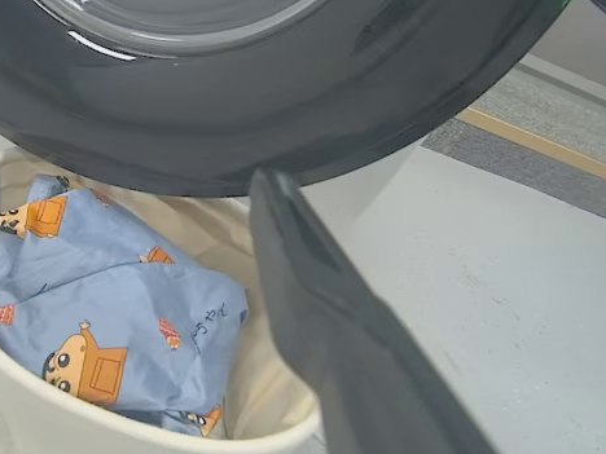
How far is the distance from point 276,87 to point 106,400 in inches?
9.84

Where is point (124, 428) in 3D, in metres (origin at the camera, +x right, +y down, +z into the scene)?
(-0.102, 0.117, 0.377)

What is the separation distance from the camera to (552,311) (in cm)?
112.6

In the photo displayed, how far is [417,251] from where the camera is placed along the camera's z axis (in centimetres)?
106.7

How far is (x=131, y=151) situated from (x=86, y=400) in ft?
0.625

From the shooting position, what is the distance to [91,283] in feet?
1.416

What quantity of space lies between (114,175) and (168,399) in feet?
0.592

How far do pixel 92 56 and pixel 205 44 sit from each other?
9.2 cm

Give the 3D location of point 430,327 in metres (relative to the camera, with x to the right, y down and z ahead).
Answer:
(0.163, 0.131, 0.955)

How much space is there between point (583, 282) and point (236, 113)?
3.018 ft

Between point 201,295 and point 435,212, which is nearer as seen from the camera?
point 201,295

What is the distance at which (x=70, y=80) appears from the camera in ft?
1.565

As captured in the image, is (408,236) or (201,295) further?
(408,236)

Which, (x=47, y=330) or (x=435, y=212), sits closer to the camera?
(x=47, y=330)

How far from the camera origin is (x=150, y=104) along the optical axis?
0.488 meters

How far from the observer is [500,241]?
1209 mm

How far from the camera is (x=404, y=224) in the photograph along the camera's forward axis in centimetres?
110.3

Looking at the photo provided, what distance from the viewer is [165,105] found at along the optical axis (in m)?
0.489

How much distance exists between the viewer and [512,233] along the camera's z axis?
1.246 m

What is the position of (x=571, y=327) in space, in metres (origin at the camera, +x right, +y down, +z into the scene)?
(0.396, 0.146, 1.122)

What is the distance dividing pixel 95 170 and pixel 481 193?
3.058 feet
